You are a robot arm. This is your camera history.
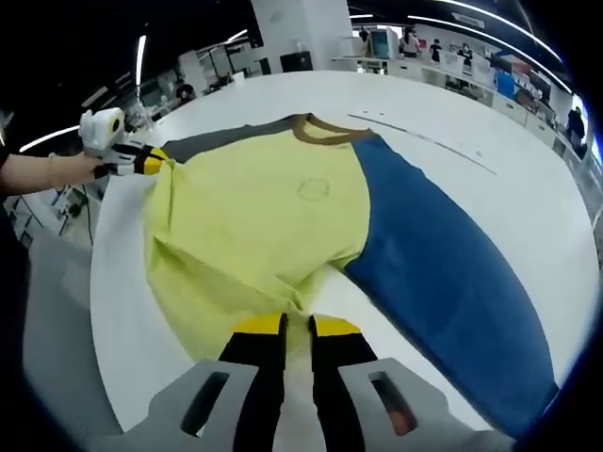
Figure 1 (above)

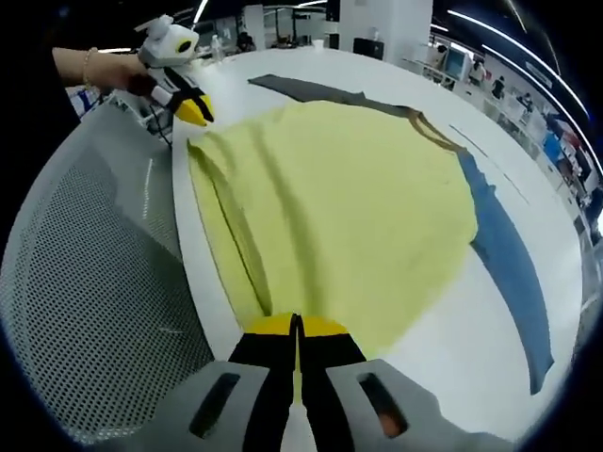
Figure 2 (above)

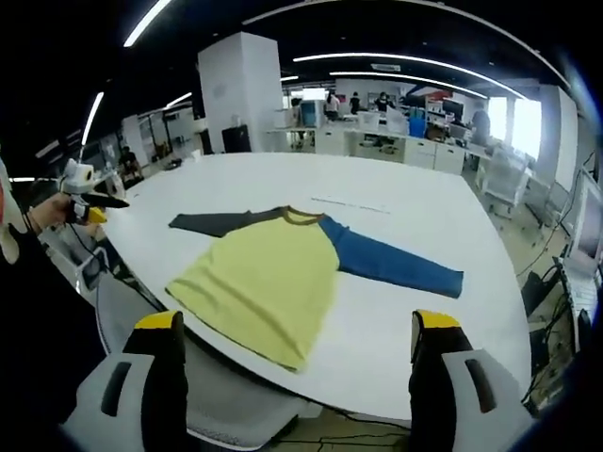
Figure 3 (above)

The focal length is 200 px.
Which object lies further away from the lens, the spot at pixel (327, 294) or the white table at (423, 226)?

The white table at (423, 226)

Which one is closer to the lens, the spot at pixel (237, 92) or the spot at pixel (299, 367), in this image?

The spot at pixel (299, 367)

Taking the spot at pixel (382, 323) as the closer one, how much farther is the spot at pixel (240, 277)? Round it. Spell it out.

Twelve centimetres

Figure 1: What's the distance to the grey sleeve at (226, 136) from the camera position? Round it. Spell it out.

Thirty-seven centimetres

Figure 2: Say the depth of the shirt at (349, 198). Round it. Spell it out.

Nineteen centimetres

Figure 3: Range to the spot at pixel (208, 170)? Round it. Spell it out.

One hundred twenty-one centimetres

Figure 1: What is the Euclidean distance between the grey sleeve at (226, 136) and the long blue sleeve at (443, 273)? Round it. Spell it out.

Forty-two centimetres

